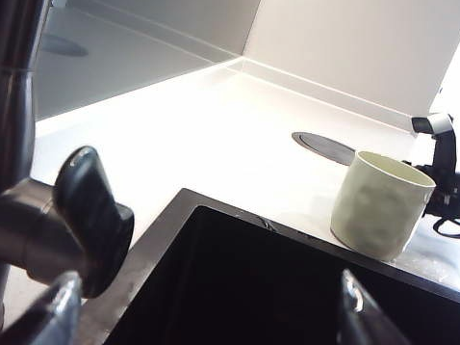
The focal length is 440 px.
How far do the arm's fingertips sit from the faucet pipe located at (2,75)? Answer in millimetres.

~143 millimetres

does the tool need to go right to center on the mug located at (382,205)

yes

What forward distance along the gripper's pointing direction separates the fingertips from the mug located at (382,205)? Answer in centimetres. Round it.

~29 centimetres

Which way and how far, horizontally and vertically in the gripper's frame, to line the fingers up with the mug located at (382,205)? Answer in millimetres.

right 143 millimetres / down 224 millimetres

